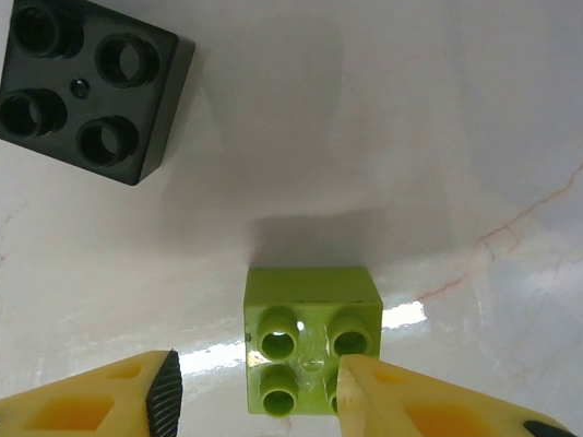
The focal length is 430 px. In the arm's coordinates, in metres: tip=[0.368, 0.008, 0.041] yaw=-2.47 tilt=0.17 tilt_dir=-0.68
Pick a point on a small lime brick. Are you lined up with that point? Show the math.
Small lime brick: pixel (311, 355)
Spot straight below the gripper: (259, 360)
Error right in the image: about 0.011 m
Error up in the image: about 0.000 m
Image right, in the arm's axes = (cos(yaw), sin(yaw)) = (cos(-2.47), sin(-2.47)) = (-0.783, -0.622)
Image up, in the arm's axes = (-sin(yaw), cos(yaw)) = (0.622, -0.783)
Move = error right * image right + error up * image up = 0.011 * (-0.783, -0.622) + 0.000 * (0.622, -0.783) = (-0.009, -0.007) m
Target = tip + move = (0.368, 0.008) + (-0.009, -0.007) = (0.359, 0.001) m
Distance to move = sqrt((-0.009)^2 + (-0.007)^2) = 0.011 m
Lined up (within 0.02 m)? 0.011 < 0.02, so yes
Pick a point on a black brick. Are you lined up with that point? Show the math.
Black brick: pixel (90, 81)
Spot straight below the gripper: (259, 360)
Error right in the image: about -0.033 m
Error up in the image: about 0.061 m
Image right, in the arm's axes = (cos(yaw), sin(yaw)) = (cos(-2.47), sin(-2.47)) = (-0.783, -0.622)
Image up, in the arm's axes = (-sin(yaw), cos(yaw)) = (0.622, -0.783)
Move = error right * image right + error up * image up = -0.033 * (-0.783, -0.622) + 0.061 * (0.622, -0.783) = (0.064, -0.027) m
Target = tip + move = (0.368, 0.008) + (0.064, -0.027) = (0.432, -0.019) m
Distance to move = sqrt(0.064^2 + (-0.027)^2) = 0.069 m
Lined up (within 0.02 m)? 0.069 >= 0.02, so no
